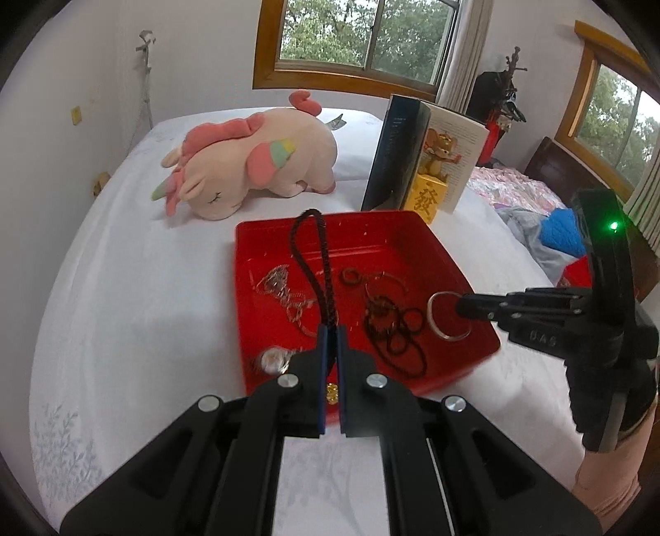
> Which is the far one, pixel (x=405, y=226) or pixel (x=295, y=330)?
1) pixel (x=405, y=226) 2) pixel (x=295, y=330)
1
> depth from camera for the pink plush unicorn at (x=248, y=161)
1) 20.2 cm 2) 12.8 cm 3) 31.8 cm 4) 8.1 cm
3
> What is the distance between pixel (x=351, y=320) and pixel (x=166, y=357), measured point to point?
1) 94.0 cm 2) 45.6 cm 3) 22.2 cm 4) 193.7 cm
3
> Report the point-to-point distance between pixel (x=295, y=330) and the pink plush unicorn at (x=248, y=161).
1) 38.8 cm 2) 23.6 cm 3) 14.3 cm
2
